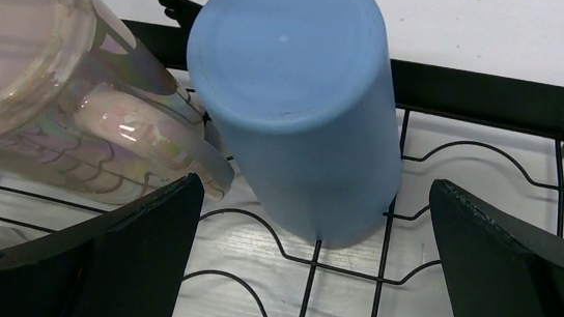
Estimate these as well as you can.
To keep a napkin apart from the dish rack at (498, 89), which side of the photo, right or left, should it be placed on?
Left.
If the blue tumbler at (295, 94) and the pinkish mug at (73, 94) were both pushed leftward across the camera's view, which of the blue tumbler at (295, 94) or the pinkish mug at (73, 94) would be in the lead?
The pinkish mug.
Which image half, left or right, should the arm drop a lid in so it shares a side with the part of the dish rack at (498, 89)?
Right.
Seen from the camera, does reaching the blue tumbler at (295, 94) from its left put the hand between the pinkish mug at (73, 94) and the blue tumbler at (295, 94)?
Yes.
